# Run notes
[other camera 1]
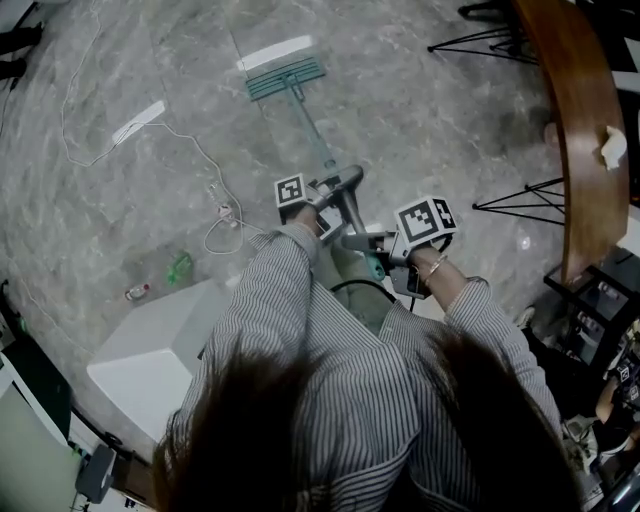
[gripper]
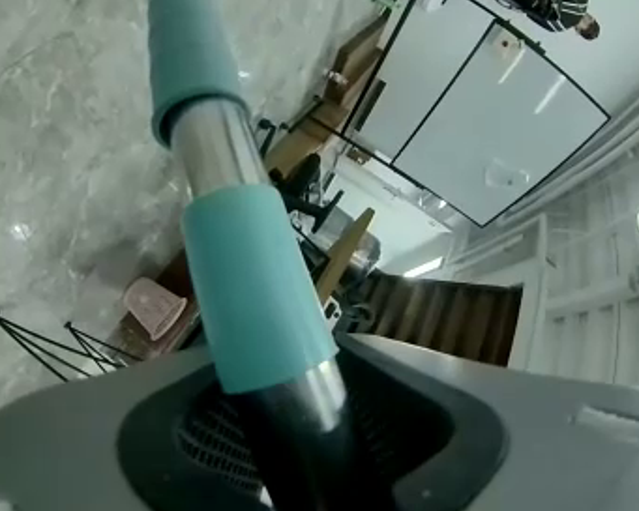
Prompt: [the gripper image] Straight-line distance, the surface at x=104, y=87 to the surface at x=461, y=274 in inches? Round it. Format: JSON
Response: {"estimate_in": 159}

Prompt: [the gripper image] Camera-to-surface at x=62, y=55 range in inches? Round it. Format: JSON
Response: {"estimate_in": 13}

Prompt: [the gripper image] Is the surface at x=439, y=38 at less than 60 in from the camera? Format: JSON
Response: {"estimate": false}

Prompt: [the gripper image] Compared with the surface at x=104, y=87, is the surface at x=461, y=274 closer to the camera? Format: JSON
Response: {"estimate": false}

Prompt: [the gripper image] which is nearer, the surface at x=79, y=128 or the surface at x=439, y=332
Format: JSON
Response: {"estimate": "surface at x=79, y=128"}

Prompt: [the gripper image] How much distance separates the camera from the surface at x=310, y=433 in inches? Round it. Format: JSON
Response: {"estimate_in": 3}

